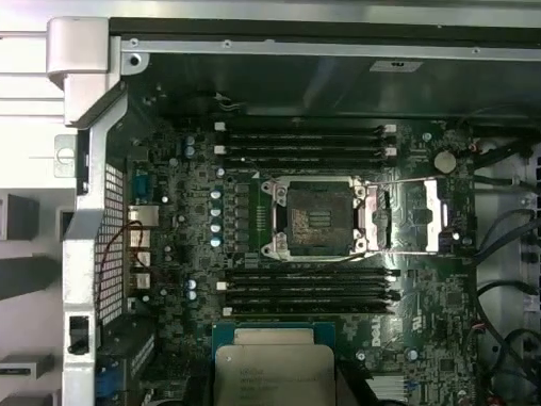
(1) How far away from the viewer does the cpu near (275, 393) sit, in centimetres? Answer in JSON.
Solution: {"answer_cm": 14.3}
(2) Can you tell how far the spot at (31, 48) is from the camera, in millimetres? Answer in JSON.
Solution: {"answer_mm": 384}
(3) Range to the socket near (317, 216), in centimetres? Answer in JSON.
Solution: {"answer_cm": 37.7}
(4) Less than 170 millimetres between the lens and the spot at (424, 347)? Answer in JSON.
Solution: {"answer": false}
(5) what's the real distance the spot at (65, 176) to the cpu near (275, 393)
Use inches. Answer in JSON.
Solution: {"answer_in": 6.6}
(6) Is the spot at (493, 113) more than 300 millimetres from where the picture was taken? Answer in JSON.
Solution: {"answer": true}
